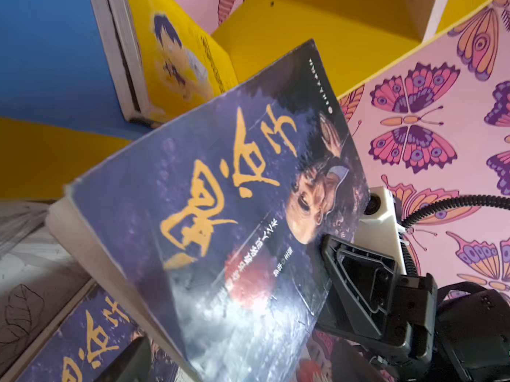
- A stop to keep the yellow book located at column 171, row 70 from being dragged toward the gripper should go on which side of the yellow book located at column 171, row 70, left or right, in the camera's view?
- Right.
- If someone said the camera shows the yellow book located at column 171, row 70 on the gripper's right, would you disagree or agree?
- Disagree.
